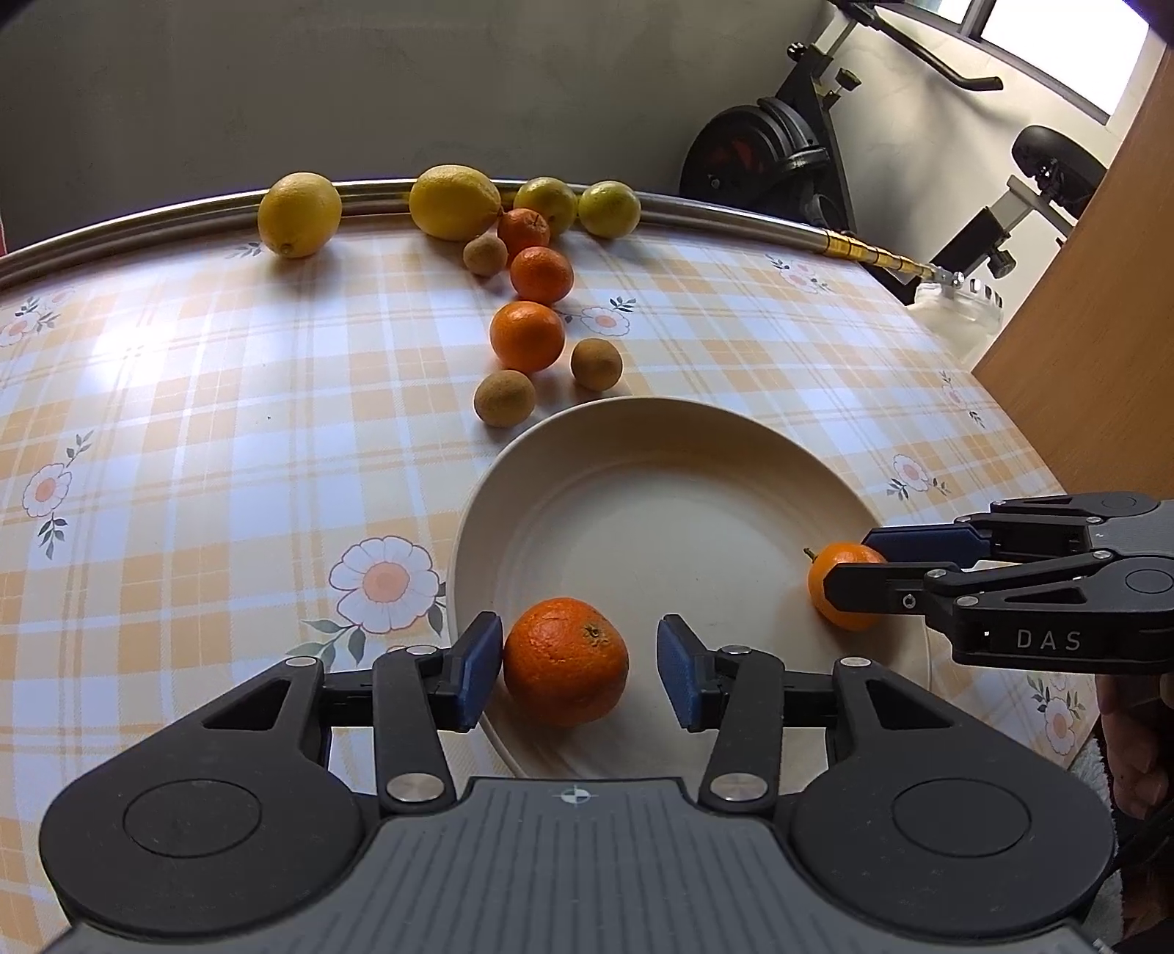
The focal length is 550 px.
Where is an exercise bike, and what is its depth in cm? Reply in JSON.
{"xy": [771, 147], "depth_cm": 100.3}
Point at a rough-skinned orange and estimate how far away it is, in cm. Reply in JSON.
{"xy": [566, 660], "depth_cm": 13.2}
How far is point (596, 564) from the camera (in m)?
0.21
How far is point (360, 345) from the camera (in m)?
0.26
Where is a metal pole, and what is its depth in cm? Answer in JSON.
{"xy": [698, 213], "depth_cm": 44.0}
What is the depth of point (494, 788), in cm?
6.0
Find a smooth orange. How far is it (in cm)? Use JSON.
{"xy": [842, 619], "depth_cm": 20.2}
